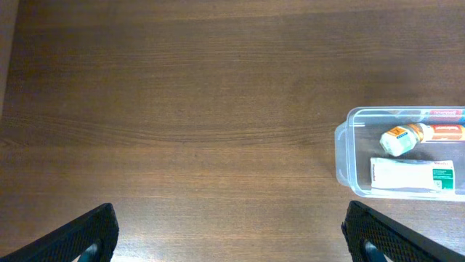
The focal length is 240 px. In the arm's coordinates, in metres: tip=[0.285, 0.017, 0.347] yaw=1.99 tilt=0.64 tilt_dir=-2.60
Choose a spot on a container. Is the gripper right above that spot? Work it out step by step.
Container: at (370, 128)
Where the gripper would land: (250, 183)
Gap right in the picture ≈ 0.228 m
Gap up in the picture ≈ 0.105 m
Picture right, in the arm's axes = (cos(yaw), sin(yaw)) = (cos(1.99), sin(1.99)) = (-0.407, 0.913)
Picture up, in the arm's axes = (-sin(yaw), cos(yaw)) = (-0.913, -0.407)
Move = gap right × picture right + gap up × picture up = 0.228 × (-0.407, 0.913) + 0.105 × (-0.913, -0.407) = (-0.189, 0.165) m
Goal = tip + move = (0.285, 0.017) + (-0.189, 0.165) = (0.096, 0.182) m
Distance to move = √((-0.189)² + 0.165²) = 0.251 m
Lined up (within 0.02 m)? 0.251 ≥ 0.02, so no
